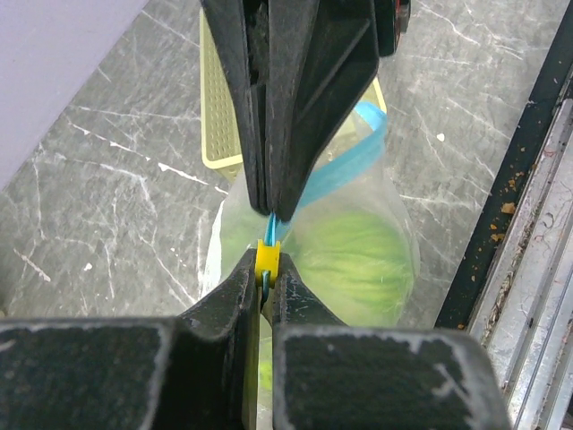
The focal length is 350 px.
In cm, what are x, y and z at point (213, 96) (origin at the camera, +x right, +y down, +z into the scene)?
(-9.7, -16.3, 47.1)

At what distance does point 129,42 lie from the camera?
669mm

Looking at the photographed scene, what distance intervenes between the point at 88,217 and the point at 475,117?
55.5 cm

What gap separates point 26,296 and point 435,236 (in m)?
0.562

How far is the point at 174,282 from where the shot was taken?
0.448 meters

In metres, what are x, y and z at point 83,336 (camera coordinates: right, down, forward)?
(-0.024, 0.014, 0.041)

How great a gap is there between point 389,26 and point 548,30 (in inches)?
17.84

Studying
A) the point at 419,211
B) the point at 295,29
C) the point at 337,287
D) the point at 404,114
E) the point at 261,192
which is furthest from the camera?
the point at 404,114

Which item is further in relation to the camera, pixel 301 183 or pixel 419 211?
pixel 419 211

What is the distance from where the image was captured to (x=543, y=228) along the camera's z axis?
35.7 centimetres

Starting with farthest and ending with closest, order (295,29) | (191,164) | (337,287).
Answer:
1. (191,164)
2. (337,287)
3. (295,29)

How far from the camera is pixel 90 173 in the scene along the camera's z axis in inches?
22.15

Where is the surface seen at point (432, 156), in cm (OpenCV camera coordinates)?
(17.6, -7.3, 41.8)

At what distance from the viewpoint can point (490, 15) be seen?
0.472 meters

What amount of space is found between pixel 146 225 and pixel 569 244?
50.2 cm

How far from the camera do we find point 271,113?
4.53 inches

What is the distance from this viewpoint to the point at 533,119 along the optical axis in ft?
1.378

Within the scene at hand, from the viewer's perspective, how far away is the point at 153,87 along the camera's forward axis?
1.972 feet

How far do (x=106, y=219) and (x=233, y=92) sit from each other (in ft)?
1.548

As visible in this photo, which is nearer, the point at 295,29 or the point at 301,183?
the point at 295,29

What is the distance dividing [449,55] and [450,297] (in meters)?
0.321

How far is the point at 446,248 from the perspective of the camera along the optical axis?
0.375 m

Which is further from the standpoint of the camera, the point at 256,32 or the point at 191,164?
the point at 191,164
